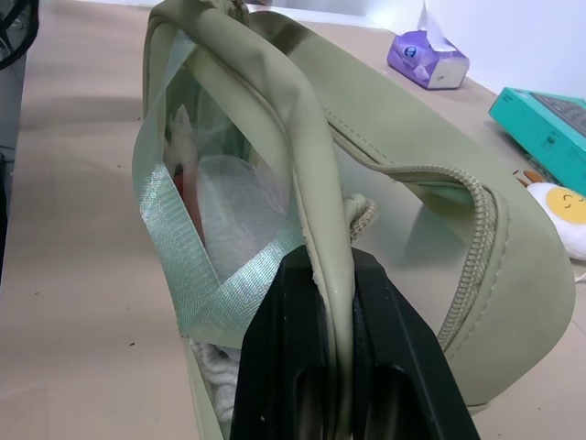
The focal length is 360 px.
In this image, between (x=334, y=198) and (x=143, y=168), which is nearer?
(x=334, y=198)

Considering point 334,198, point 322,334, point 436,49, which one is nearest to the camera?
point 322,334

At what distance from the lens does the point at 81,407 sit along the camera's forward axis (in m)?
0.18

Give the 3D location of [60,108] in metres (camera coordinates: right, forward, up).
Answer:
(-0.234, 0.367, 0.115)

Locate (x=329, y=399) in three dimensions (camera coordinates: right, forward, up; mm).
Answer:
(7, 62, -31)

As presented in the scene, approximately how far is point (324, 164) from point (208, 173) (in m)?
0.12

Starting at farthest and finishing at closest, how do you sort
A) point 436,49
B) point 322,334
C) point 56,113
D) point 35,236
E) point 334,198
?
1. point 436,49
2. point 56,113
3. point 35,236
4. point 334,198
5. point 322,334

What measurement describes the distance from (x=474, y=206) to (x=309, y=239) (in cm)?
3.8

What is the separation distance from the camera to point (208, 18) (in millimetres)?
138

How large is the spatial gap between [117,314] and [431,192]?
7.86 inches

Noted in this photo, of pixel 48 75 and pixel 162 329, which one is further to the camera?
pixel 48 75

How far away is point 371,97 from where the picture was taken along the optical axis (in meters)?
0.12

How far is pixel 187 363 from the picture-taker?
0.668 ft

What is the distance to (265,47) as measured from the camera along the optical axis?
11.9cm

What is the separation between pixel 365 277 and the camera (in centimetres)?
7.4

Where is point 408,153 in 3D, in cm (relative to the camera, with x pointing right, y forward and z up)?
(3.4, 10.2, 1.9)

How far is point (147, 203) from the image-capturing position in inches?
7.29

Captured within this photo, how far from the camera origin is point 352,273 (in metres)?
0.07

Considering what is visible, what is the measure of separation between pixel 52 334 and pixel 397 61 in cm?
66.2

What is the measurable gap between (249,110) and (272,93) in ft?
0.06

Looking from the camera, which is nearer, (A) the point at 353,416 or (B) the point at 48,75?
(A) the point at 353,416

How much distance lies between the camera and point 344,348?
65 millimetres

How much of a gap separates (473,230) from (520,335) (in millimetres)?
31
